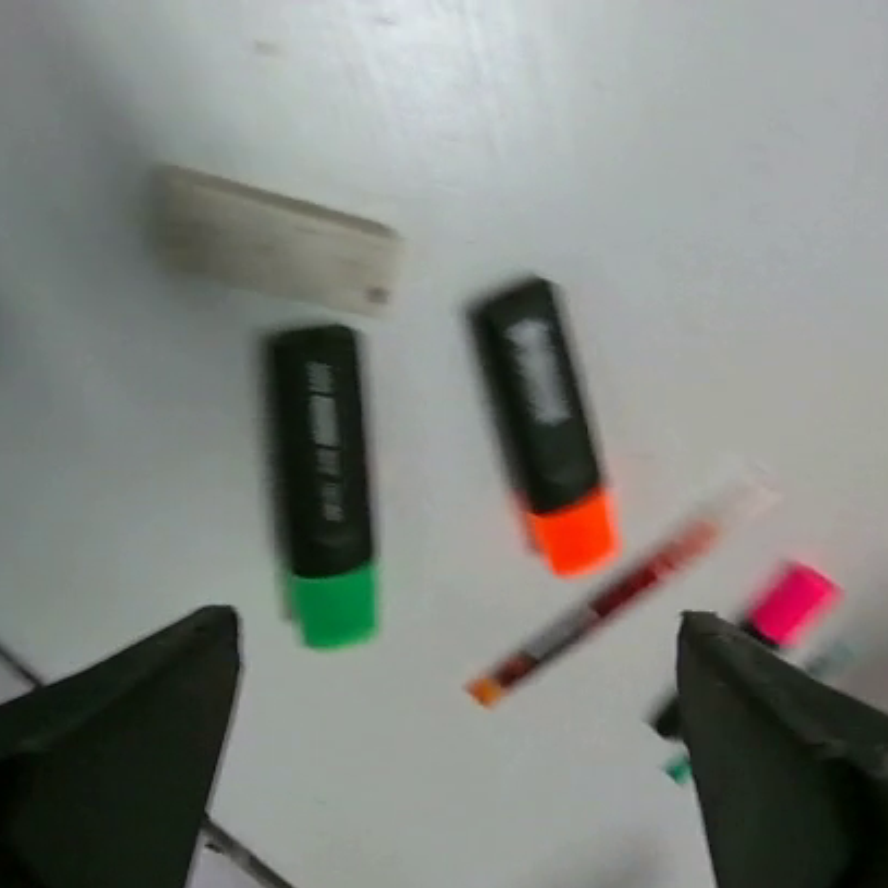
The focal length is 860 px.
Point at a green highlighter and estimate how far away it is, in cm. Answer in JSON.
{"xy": [323, 486], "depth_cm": 23.3}
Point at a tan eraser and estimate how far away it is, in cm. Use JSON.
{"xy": [279, 236], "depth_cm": 19.2}
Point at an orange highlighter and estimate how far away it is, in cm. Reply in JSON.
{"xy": [545, 425], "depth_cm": 24.9}
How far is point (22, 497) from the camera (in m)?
0.217
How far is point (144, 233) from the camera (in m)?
0.189
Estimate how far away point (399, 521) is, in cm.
27.0
